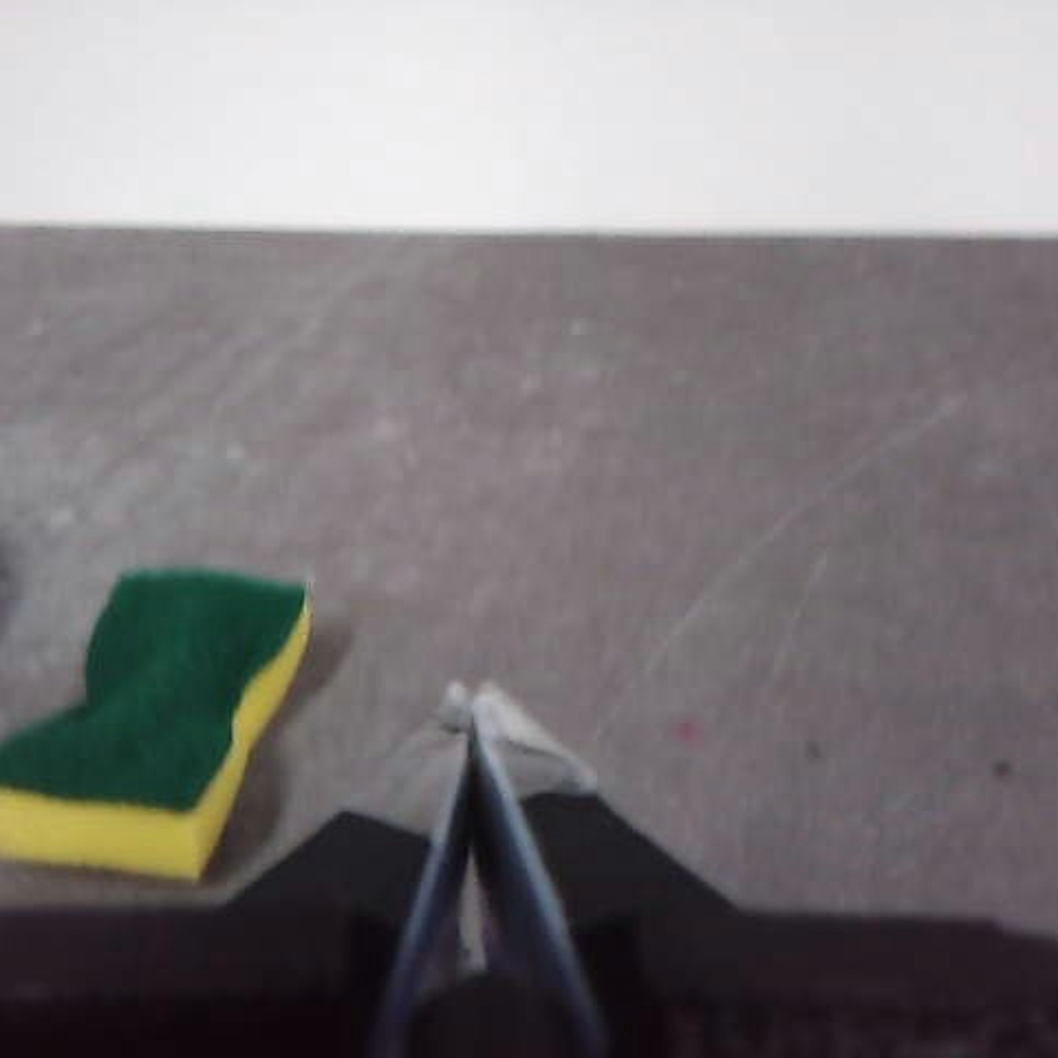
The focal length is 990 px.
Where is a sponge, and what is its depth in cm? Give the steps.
Location: (153, 715)
Endpoints: (67, 864), (204, 569)
Size in the image = √((204 - 67)² + (864 - 569)²) = 325 px
True size ≈ 10.0 cm
Depth = focal length · true size / size in the image = 990 · 10.0 / 325 = 30.5 cm
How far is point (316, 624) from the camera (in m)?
0.37
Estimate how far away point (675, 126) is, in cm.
71.4
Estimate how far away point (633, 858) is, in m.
0.09
